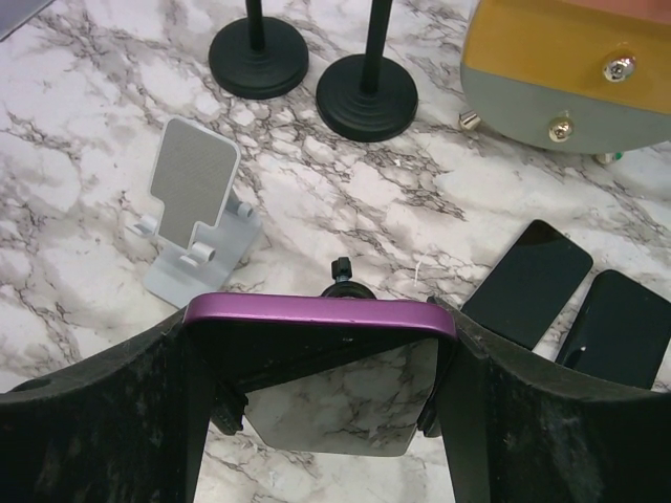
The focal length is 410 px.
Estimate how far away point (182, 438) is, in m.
0.107
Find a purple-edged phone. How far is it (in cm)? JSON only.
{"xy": [337, 376], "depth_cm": 12.7}
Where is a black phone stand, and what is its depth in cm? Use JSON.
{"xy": [257, 58], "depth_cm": 44.8}
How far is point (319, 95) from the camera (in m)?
0.442
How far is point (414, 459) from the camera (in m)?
0.329
